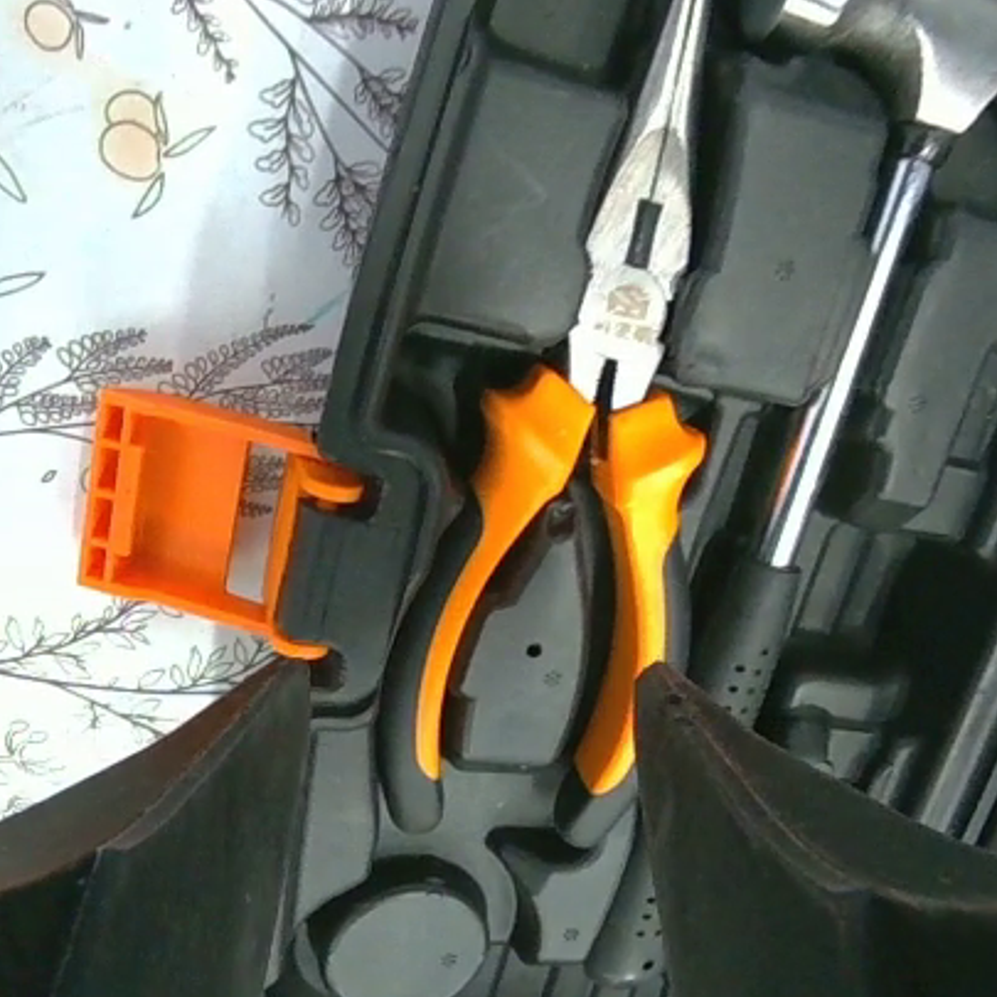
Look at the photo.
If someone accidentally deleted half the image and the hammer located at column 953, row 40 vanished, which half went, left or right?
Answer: right
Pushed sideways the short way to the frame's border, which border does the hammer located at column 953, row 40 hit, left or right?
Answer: right
